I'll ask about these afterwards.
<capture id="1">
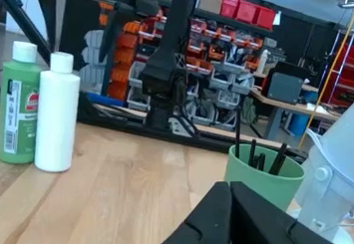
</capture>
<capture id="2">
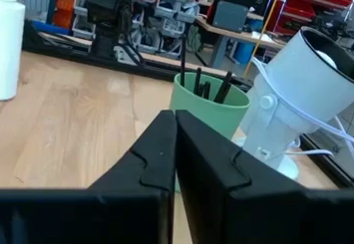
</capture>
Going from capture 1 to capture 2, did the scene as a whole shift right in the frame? No
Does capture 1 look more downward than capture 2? No
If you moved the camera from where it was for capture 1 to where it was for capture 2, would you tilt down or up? Down
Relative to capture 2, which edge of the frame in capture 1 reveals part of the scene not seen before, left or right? Left
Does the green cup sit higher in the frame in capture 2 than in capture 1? Yes
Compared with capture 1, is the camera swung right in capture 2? Yes
